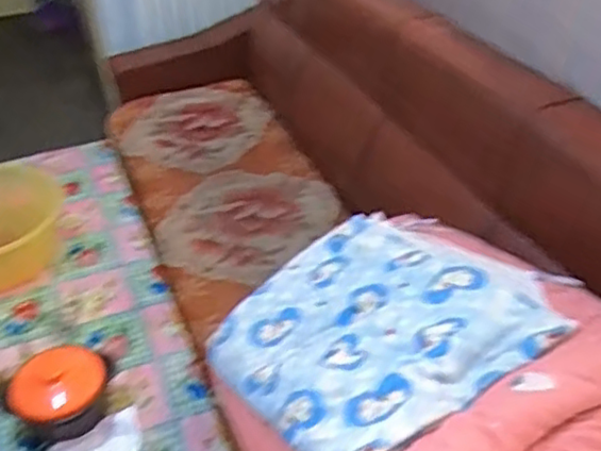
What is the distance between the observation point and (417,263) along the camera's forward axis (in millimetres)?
1085

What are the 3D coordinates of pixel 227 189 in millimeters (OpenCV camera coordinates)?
(-208, -101, 1944)

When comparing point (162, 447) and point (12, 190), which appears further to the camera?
point (12, 190)

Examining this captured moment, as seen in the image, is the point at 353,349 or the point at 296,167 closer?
the point at 353,349

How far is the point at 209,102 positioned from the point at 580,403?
1680 millimetres

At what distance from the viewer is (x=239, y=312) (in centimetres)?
118.1

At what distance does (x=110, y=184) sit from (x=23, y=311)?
432mm

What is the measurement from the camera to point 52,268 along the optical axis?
152.0cm

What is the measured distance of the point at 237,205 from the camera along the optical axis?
6.269ft

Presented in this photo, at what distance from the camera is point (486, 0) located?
180.7 centimetres

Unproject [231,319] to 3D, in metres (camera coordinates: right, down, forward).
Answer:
(-0.119, 0.162, 1.184)

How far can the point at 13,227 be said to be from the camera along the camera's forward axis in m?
1.636

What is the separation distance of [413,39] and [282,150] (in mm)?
618

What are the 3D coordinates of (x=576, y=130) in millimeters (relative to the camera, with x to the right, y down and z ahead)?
(456, -158, 1168)

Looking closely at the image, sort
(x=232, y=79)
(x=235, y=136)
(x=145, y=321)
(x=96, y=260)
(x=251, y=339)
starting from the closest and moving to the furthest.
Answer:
(x=251, y=339)
(x=145, y=321)
(x=96, y=260)
(x=235, y=136)
(x=232, y=79)

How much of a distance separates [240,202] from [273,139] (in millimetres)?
256

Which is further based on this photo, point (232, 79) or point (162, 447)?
point (232, 79)

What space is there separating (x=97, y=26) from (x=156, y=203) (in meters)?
0.909

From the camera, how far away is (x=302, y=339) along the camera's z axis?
3.485 ft

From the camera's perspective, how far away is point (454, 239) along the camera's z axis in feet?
4.061

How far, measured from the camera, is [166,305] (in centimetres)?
142.3

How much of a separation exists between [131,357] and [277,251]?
0.570 metres

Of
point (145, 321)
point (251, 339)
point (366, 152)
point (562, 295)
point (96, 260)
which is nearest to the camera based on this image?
point (562, 295)
